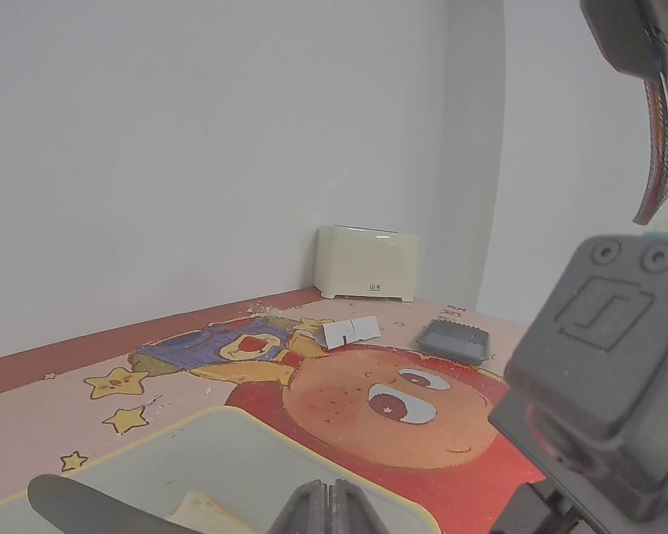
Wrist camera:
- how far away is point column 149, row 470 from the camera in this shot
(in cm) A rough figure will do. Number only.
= 15
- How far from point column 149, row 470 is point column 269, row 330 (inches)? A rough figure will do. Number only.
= 12
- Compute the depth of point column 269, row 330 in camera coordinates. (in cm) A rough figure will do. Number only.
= 44
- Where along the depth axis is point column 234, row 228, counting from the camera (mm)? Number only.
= 560
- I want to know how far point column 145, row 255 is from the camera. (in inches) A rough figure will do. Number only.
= 16
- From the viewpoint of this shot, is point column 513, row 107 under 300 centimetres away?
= Yes.
